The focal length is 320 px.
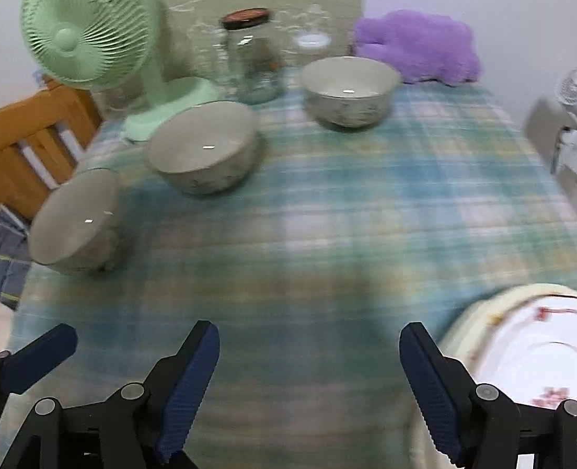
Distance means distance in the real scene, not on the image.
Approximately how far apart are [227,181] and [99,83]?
0.829 feet

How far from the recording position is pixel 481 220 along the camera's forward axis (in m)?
0.288

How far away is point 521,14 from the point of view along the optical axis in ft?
1.278

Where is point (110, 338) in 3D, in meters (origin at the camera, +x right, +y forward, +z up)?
(-0.171, 0.262, -0.097)

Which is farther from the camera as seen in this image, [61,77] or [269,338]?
[61,77]

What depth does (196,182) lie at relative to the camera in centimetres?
29.6

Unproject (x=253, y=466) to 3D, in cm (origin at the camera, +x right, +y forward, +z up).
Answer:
(-2.8, 18.9, -16.7)

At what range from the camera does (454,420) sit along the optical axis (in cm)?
5.9

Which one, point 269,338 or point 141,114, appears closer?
point 269,338

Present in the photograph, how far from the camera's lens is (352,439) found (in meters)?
0.193

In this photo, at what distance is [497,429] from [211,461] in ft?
0.711

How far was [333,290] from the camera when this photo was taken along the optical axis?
10.51 inches

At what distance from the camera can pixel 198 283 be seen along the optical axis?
28.7 cm

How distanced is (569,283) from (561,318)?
0.094 metres

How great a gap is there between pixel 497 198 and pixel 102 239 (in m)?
0.406

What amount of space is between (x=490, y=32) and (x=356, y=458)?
2.278ft

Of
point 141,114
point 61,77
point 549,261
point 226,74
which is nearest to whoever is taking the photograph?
point 549,261

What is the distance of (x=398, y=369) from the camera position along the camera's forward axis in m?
0.219

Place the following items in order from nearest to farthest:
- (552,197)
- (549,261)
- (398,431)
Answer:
(398,431)
(549,261)
(552,197)

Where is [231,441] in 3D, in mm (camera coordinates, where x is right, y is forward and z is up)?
(-45, 202, -153)

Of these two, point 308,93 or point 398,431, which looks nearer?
point 398,431

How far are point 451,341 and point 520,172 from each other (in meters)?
0.269

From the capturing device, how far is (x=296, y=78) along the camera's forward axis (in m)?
0.498
